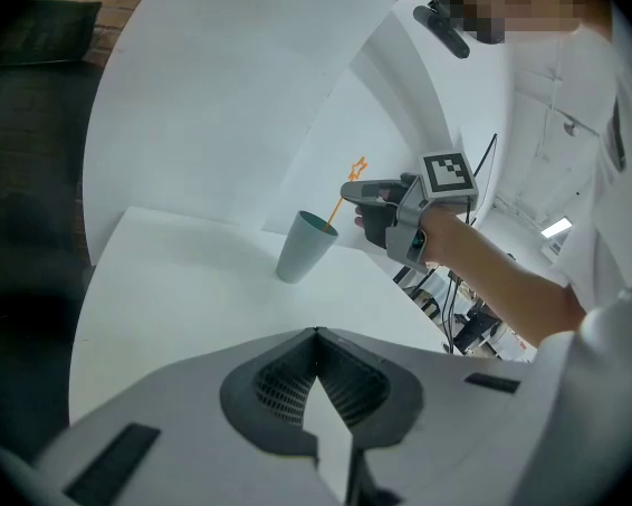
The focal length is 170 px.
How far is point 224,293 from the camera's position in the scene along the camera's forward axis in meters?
0.216

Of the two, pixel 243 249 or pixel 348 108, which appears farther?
pixel 348 108

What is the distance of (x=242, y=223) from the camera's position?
1.254 feet

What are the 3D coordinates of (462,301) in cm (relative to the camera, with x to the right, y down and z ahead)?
(178.1, 58.6, 165.5)

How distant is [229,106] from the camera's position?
0.217m

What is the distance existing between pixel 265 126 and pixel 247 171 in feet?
0.315

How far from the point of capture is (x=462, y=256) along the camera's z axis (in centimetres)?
18.0

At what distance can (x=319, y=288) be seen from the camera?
0.347m

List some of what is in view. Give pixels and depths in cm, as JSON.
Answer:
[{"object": "teal cup", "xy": [305, 247], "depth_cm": 27.1}]

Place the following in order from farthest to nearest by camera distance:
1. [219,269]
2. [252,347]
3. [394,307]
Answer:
[394,307] > [219,269] > [252,347]

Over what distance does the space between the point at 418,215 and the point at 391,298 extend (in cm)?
37.7

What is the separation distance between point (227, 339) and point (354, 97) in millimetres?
713

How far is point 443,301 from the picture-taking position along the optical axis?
1.785 metres

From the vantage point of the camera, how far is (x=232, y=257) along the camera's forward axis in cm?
28.2

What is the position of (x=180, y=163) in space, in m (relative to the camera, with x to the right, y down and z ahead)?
(-0.247, -0.164, 0.235)

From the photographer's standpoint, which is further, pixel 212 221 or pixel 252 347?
pixel 212 221

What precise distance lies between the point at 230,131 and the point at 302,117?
14.5cm

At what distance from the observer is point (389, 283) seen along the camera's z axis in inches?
23.26
